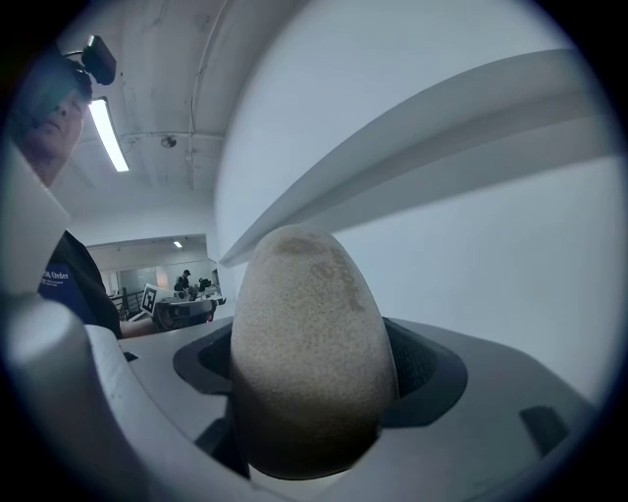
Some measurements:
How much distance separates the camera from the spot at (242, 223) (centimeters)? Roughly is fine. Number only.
97

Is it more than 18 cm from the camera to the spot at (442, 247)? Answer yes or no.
Yes.

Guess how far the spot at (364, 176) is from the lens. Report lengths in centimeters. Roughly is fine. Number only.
47

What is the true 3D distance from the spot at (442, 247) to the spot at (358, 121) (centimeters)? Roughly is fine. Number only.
37

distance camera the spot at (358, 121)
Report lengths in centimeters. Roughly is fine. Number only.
27

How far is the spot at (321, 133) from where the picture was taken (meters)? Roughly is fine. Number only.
0.35

